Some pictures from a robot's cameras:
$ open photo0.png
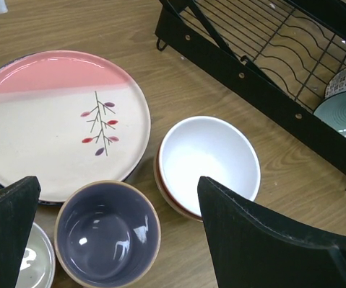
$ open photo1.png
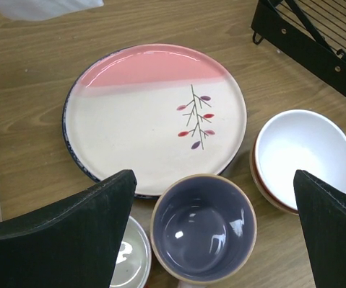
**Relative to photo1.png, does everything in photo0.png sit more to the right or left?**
left

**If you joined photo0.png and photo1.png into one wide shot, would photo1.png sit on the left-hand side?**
yes

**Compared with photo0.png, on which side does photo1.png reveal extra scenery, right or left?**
left

